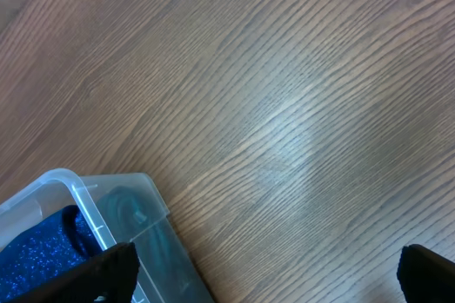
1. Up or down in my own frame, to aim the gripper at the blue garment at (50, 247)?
down
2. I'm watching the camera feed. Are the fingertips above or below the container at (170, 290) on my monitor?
above
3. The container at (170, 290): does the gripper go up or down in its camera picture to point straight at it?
down
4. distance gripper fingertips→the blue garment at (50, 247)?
34.4 centimeters
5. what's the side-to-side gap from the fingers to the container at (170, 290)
left 12.2 centimeters
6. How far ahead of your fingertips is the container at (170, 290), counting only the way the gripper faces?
17.4 centimeters
